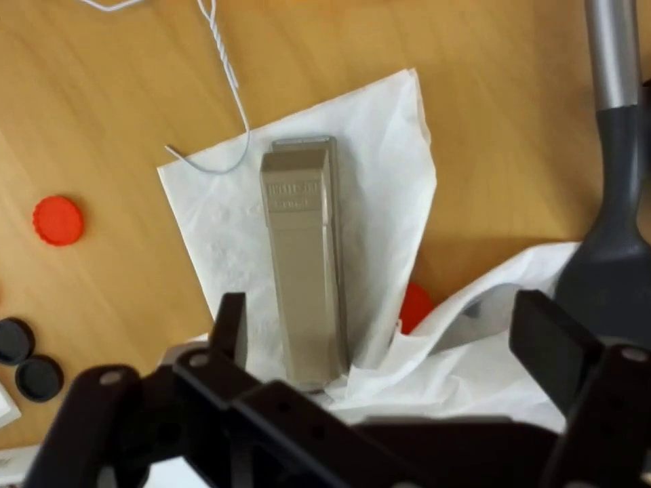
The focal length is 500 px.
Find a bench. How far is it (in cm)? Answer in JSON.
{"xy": [108, 102], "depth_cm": 30.6}
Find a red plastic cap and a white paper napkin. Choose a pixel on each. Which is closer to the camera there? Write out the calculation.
Red plastic cap: pixel (57, 221), depth ≈ 31.9 cm
White paper napkin: pixel (384, 196), depth ≈ 27.5 cm
Compare the depths: 27.5 < 31.9
Closer: white paper napkin
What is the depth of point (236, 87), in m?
0.292
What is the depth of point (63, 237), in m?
0.321
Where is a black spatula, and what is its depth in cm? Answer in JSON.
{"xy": [624, 272], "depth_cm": 27.1}
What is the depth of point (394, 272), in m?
0.276
